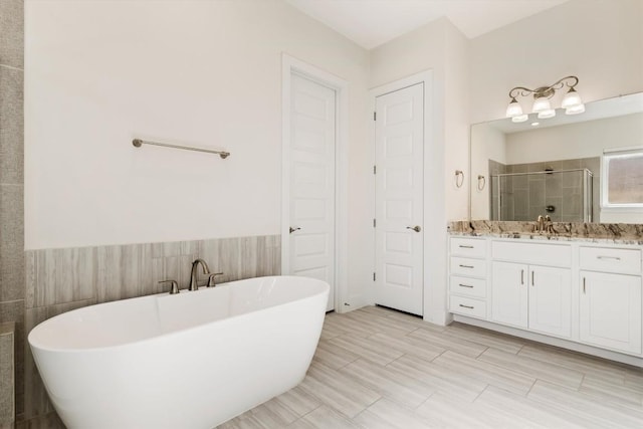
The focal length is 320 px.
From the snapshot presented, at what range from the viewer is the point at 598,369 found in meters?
2.18

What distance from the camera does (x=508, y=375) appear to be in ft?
6.88

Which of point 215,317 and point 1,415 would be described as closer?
point 1,415

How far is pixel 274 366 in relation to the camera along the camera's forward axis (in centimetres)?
173

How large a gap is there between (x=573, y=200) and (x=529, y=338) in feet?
4.09

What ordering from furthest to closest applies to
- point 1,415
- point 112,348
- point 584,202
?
point 584,202 > point 1,415 > point 112,348

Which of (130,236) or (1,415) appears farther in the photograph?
(130,236)

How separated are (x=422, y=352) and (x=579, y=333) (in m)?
1.14

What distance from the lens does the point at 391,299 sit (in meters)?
3.44

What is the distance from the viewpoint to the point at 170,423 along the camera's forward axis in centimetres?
138

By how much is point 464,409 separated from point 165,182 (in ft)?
7.33

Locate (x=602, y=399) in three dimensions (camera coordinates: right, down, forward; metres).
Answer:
(1.61, 1.06, 1.83)

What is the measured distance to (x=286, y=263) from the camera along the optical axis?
2842mm

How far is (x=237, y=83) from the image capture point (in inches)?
97.3

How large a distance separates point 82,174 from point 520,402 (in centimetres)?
277

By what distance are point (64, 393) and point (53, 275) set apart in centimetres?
76

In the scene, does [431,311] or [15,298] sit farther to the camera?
[431,311]

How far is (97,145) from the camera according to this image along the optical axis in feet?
6.03

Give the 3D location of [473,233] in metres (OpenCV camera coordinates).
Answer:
(1.37, 0.17, 2.88)

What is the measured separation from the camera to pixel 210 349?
141cm

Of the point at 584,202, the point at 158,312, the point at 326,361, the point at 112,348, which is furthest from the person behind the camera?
the point at 584,202

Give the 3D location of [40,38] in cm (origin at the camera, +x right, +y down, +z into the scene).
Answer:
(-146, -92, 167)

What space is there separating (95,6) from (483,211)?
3.50m
